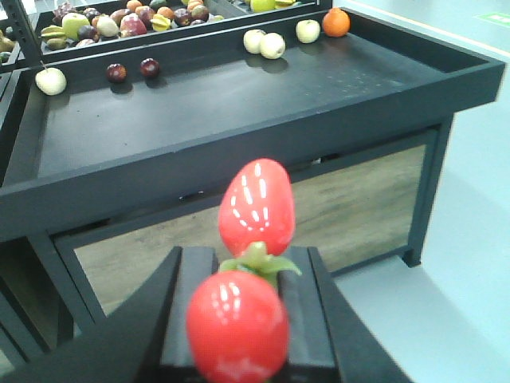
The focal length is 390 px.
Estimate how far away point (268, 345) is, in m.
0.072
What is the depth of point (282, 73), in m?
1.194
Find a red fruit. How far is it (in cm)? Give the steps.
Location: (236, 317)
Edges: (186, 326), (288, 326)
Apparent size = 288 - 186 = 102 px
True size ≈ 2.0 cm
Distance = focal length × true size / apparent size = 390 × 2.0 / 102 = 7.6 cm
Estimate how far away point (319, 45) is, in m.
1.367
